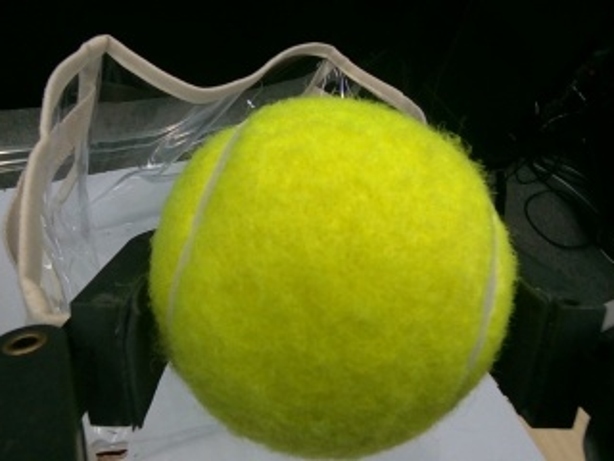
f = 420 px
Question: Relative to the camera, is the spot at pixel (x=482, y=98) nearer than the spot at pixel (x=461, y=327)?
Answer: no

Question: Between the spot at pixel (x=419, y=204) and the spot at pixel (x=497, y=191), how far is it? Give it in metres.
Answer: about 1.677 meters

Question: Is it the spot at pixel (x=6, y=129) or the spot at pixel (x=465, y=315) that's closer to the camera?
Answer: the spot at pixel (x=465, y=315)

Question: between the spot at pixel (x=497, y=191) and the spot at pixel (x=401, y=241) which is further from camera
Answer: the spot at pixel (x=497, y=191)

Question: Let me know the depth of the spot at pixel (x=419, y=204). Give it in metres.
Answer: about 0.062 meters

